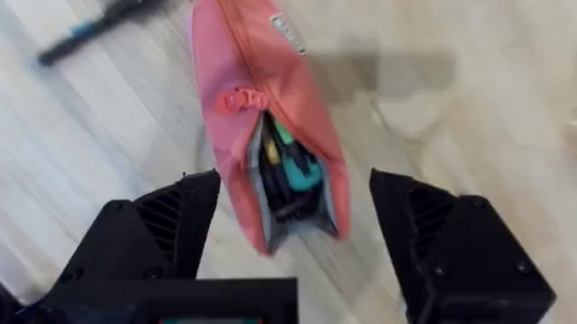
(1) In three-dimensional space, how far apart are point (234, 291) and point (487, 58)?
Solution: About 297 millimeters.
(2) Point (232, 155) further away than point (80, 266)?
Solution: Yes.
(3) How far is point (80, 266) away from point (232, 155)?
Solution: About 132 millimeters.
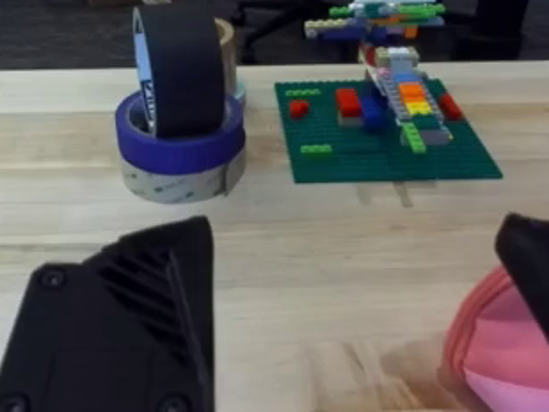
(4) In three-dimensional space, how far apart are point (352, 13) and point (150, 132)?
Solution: About 199 millimeters.
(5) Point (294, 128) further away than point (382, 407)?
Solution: Yes.
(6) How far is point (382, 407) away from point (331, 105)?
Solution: About 312 millimeters.
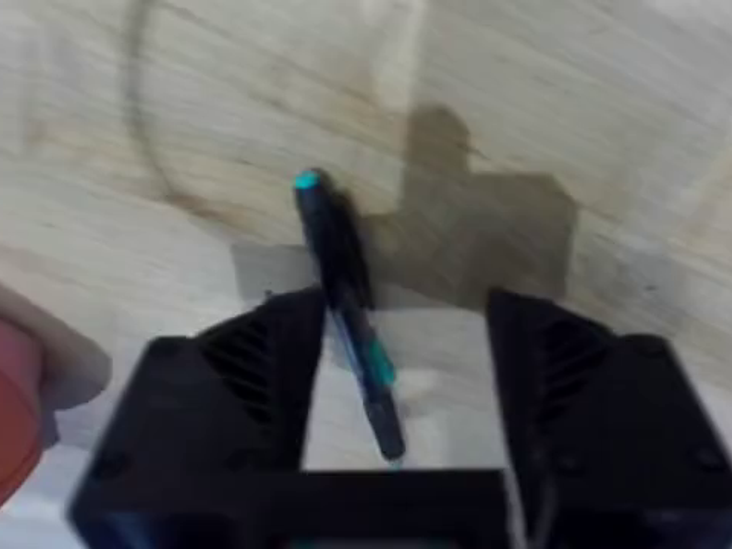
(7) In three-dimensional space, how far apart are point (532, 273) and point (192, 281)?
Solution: About 123 millimeters.
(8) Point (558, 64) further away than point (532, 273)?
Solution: No.
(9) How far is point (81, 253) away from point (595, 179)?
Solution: About 179 millimeters.
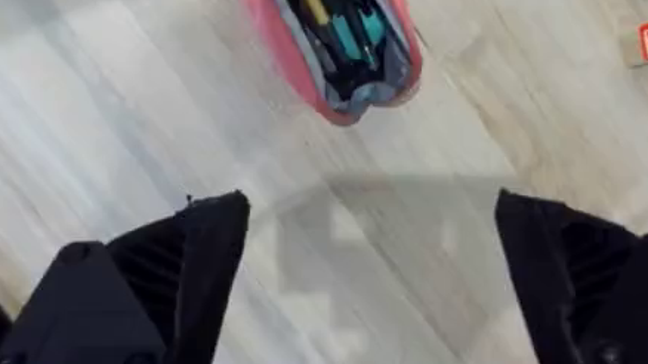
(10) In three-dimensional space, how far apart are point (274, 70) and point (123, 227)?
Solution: About 179 millimeters.
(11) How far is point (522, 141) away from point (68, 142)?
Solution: About 375 millimeters.
